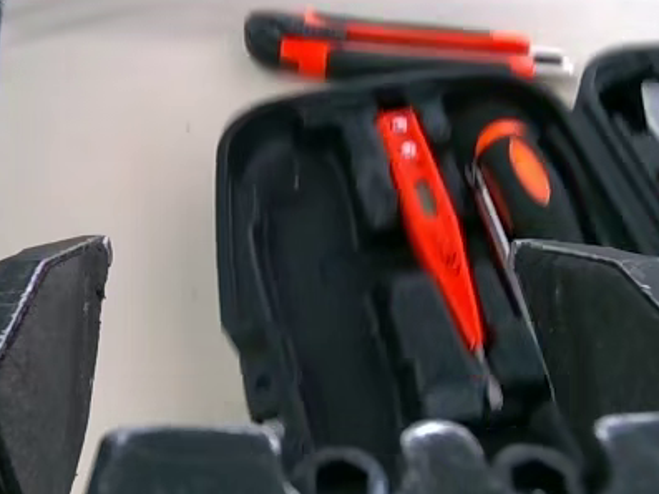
Looking at the orange tester screwdriver at [434, 229], how wide is it?

1.8 cm.

